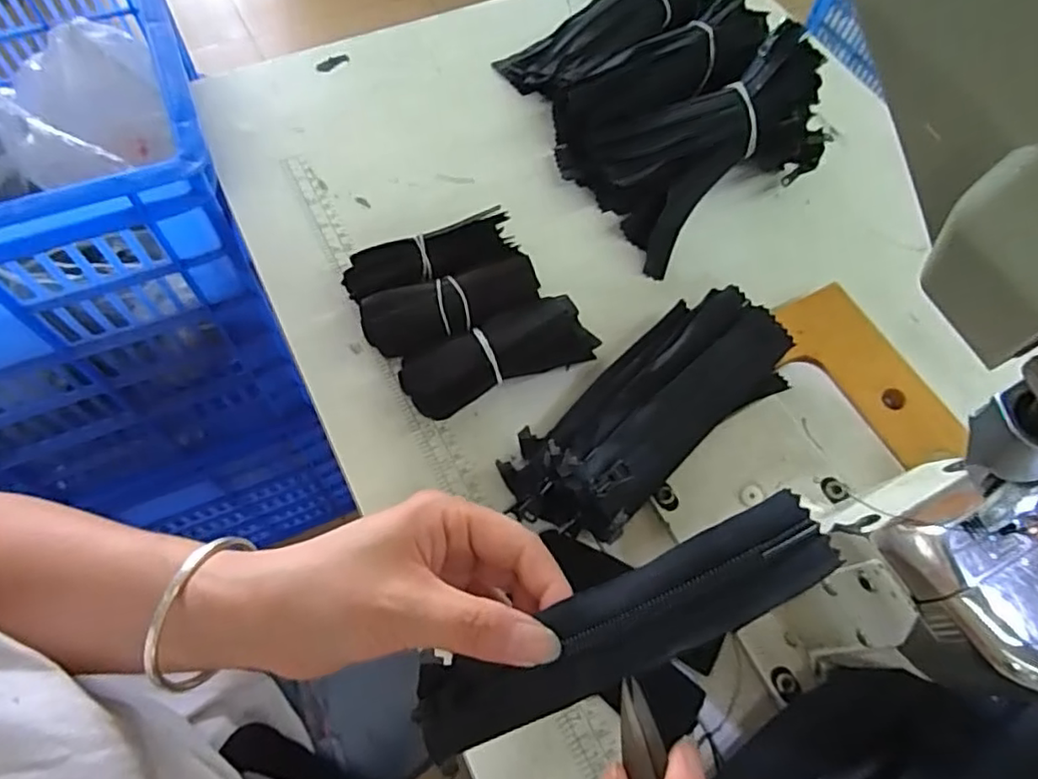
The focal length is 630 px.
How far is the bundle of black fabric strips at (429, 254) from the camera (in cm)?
43.3
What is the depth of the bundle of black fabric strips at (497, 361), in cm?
40.8
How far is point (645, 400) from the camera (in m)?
0.357
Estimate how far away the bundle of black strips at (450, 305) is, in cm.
42.3
